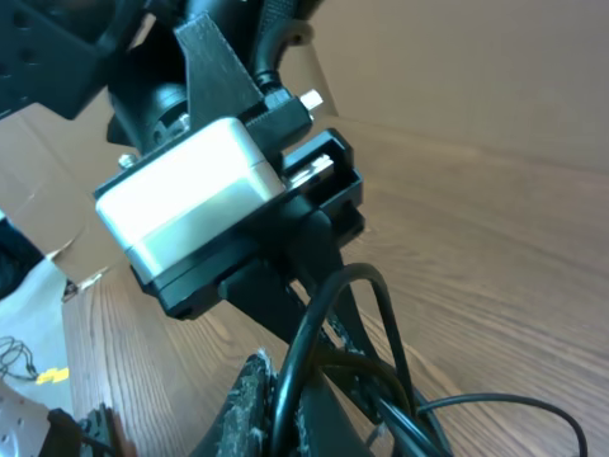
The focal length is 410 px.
### what is distance of the spot at x=477, y=356 to the camera
A. 327 millimeters
B. 460 millimeters
B

### Next: the spot at x=534, y=259 or the spot at x=28, y=232, which is closer to the camera?
A. the spot at x=534, y=259
B. the spot at x=28, y=232
A

### Need to know if the spot at x=119, y=251 is further from the camera than the spot at x=265, y=95.
A. No
B. Yes
B

### how far the spot at x=119, y=251 from the spot at x=373, y=141
A. 933 millimeters
B. 638 millimeters
B

### At what distance from the camera does the spot at x=235, y=81 appear?
A. 169 millimeters
B. 107 millimeters
A

### Report the depth value at the spot at x=373, y=141.
A. 3666 millimeters
B. 1837 millimeters
C. 7318 millimeters
D. 920 millimeters
D

### How far from the spot at x=235, y=81 is the spot at x=534, y=259?
A. 805 millimeters
B. 2174 millimeters
C. 490 millimeters
D. 1323 millimeters
C

